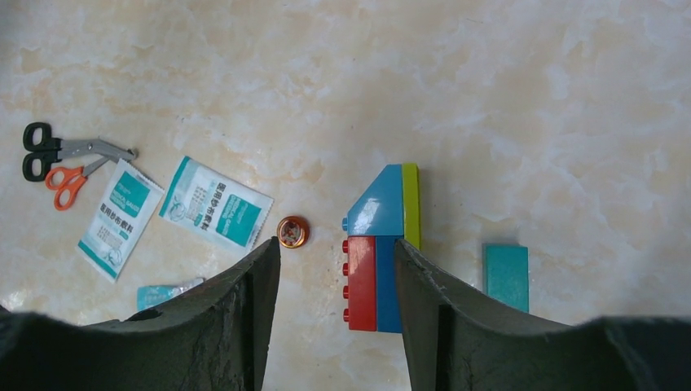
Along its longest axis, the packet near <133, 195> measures 4.0 in.
